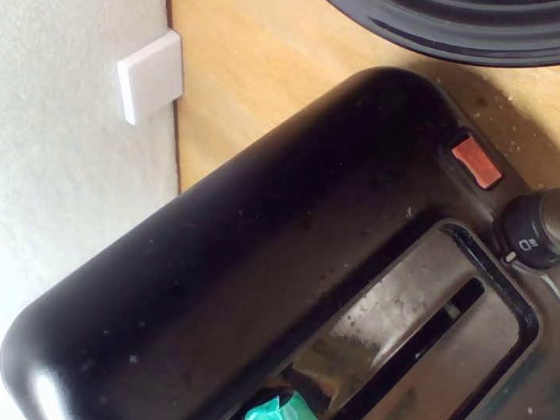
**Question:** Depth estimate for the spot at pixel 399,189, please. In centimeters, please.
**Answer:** I'd say 21.6 centimeters.

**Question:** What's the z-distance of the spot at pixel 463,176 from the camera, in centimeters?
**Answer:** Looks like 22.5 centimeters.

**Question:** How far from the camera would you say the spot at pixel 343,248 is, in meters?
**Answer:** It's 0.202 meters away.

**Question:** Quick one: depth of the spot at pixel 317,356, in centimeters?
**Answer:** Estimated at 18.8 centimeters.

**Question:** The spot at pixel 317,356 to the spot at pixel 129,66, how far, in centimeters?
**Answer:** It comes to 27.3 centimeters.

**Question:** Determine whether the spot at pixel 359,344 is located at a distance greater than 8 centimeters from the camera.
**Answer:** Yes.

